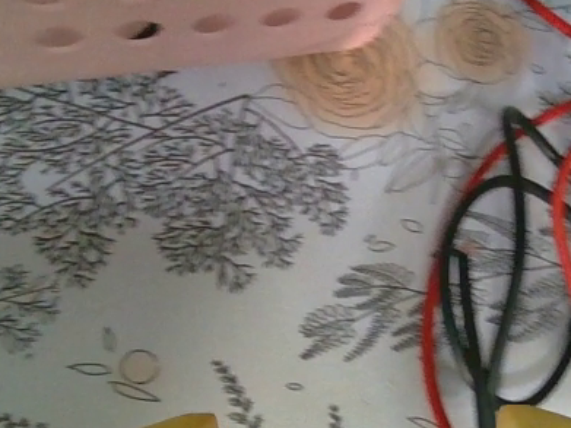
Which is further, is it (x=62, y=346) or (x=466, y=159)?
(x=466, y=159)

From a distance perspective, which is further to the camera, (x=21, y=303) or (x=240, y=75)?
(x=240, y=75)

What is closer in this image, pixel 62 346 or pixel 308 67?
pixel 62 346

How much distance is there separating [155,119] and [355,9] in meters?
0.052

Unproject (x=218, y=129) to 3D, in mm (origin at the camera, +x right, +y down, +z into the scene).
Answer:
(-16, -20, 139)

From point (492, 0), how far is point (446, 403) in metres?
0.117

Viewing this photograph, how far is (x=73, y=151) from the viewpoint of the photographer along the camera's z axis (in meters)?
0.131

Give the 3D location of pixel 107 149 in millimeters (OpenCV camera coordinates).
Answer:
(-40, -14, 133)

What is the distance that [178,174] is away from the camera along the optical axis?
0.440 ft

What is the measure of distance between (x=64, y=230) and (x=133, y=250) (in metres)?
0.015

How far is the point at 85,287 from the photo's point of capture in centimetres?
12.4

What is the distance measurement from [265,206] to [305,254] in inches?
0.59

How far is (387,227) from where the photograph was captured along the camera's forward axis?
0.462 feet

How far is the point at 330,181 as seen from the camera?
0.462 ft

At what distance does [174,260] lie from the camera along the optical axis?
0.129m

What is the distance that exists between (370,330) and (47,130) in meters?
0.085

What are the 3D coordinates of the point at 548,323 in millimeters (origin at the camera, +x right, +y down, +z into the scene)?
(69, 29, 143)

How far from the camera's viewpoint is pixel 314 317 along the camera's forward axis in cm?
13.2

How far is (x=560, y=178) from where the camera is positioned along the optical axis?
0.480ft

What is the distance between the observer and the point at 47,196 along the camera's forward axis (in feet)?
0.418

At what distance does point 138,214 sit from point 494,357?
0.092 meters
